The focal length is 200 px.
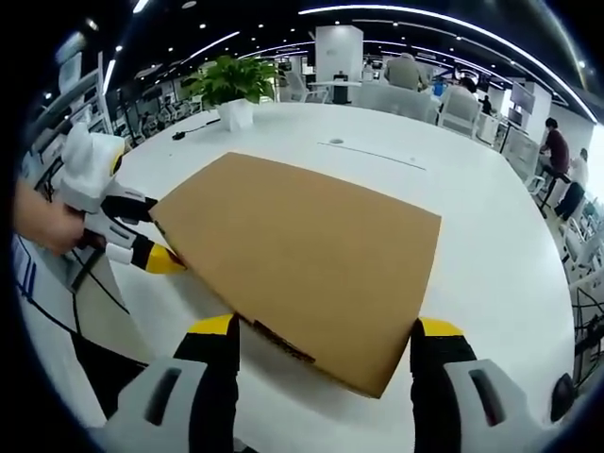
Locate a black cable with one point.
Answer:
(193,127)

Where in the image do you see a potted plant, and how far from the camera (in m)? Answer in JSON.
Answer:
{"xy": [231, 85], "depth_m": 0.524}

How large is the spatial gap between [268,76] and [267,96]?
0.092m

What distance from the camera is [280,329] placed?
3.90 inches

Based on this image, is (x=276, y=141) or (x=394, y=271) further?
(x=276, y=141)

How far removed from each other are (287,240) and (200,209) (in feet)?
0.340

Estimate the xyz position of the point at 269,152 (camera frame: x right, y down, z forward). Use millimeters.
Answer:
(-129, -209, 491)

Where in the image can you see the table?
(491, 236)

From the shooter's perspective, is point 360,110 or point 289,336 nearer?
point 289,336

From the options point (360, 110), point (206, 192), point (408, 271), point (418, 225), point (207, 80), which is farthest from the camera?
point (360, 110)

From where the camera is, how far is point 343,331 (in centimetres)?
9.7

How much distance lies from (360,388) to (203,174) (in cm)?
26.6

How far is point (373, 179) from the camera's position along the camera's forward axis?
38.2cm

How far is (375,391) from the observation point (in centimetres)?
7.3

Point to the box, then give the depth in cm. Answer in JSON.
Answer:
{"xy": [302, 255], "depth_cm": 13.2}

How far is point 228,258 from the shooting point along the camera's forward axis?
133 millimetres

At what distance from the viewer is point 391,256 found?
12.7 cm

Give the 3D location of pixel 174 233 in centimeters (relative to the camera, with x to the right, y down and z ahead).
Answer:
(-13.7, 0.2, 15.4)

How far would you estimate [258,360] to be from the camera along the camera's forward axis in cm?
16.1

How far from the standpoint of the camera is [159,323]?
174 millimetres

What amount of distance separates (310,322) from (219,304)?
155 millimetres
